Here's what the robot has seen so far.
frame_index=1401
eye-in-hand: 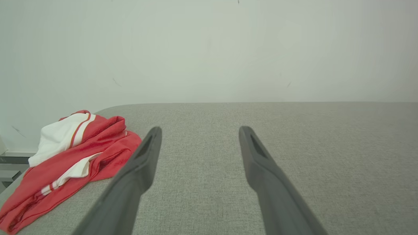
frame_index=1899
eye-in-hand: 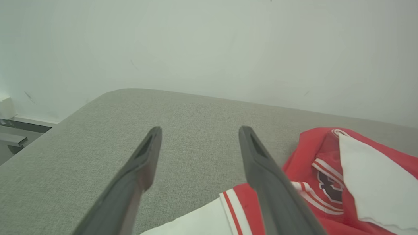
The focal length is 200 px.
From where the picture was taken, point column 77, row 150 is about 0.27 m away.
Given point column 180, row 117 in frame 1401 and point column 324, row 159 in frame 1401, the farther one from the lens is point column 180, row 117 in frame 1401.
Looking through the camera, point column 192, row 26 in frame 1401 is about 0.56 m away.
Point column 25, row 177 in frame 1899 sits 0.23 m from the camera.
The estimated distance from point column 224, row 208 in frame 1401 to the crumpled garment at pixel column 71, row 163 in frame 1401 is 0.22 m.
